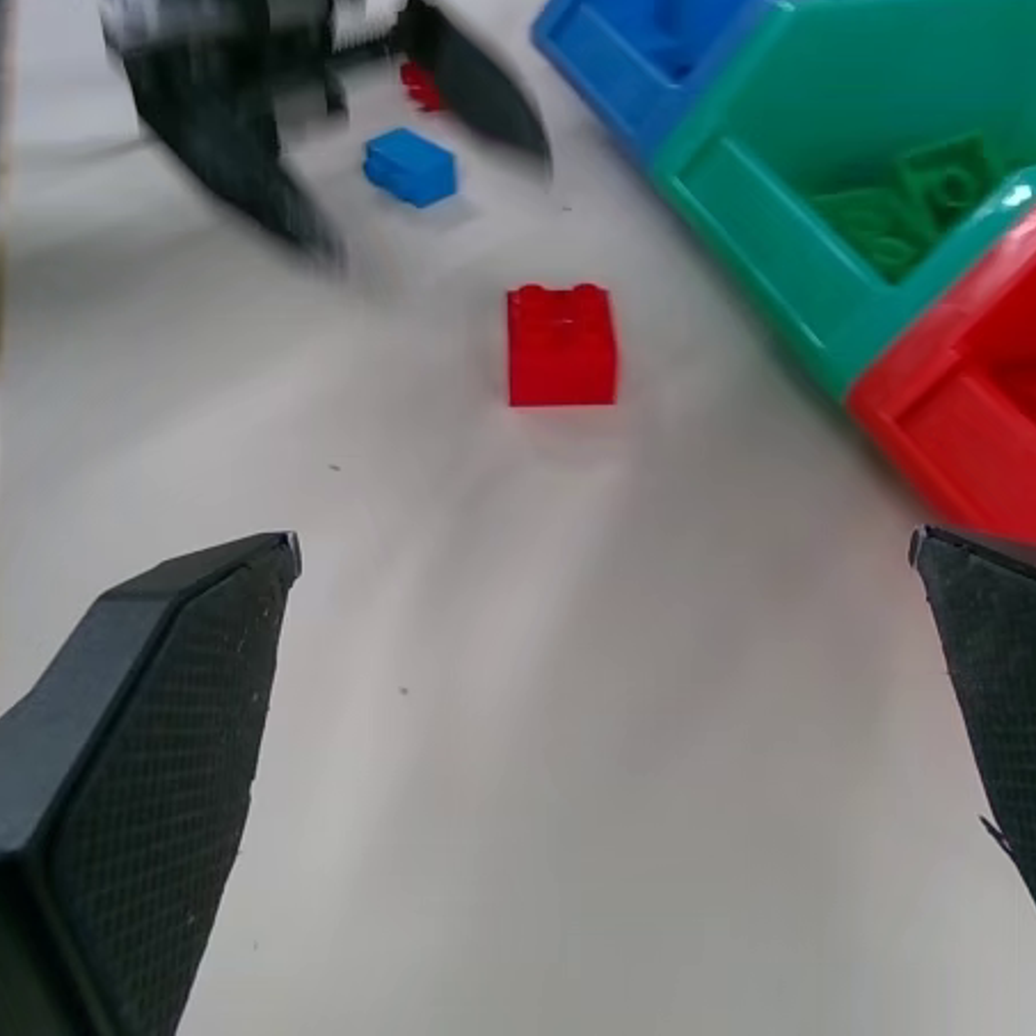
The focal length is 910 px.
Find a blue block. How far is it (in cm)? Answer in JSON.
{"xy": [405, 165], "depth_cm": 32.8}
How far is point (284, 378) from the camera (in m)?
0.271
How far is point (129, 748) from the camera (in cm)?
6.3
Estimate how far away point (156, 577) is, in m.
0.081
